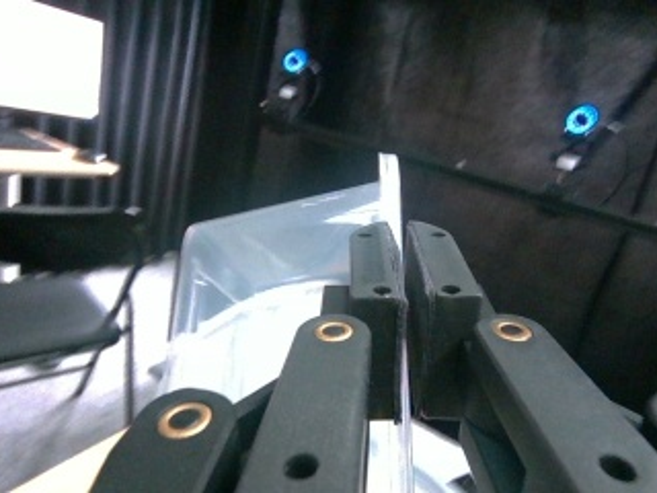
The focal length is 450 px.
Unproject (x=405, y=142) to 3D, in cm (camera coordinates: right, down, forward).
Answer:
(23.8, -31.7, 135.2)

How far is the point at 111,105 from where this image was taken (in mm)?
2201

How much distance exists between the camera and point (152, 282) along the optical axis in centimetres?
244.4

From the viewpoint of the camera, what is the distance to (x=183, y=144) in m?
2.60

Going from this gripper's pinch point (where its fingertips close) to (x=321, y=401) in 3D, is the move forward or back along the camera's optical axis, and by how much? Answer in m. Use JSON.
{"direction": "back", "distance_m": 0.055}

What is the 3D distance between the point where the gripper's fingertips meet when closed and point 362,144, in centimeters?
128.8

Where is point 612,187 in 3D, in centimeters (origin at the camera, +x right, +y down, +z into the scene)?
(71.5, -14.7, 107.2)

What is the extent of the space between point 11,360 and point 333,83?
45.26 inches

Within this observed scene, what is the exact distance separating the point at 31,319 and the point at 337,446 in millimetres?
1323

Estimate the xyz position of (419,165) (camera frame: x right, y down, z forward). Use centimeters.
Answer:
(26.8, -23.6, 128.4)

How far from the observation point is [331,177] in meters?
1.47

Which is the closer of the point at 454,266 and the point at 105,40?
the point at 454,266

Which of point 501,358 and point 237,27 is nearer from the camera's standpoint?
point 501,358

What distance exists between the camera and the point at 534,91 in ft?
3.76

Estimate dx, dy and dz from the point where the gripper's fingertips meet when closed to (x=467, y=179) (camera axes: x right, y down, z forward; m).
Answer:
(0.372, -0.194, 1.112)

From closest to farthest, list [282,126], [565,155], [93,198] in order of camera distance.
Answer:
[565,155], [282,126], [93,198]

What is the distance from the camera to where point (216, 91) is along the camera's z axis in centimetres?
146.1

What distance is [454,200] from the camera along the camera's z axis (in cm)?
129.1

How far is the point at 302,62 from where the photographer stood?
1.45 metres

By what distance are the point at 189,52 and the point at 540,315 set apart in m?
2.17

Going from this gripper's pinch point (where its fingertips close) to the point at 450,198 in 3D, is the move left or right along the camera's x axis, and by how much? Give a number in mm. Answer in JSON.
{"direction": "right", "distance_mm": 346}

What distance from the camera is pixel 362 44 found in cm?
139.1

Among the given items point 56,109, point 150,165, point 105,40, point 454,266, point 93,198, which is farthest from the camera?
point 150,165

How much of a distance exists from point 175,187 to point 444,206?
6.082 ft

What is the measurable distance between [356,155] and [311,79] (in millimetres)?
292

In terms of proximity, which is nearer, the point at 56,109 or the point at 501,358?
the point at 501,358

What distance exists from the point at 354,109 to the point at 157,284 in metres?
1.54
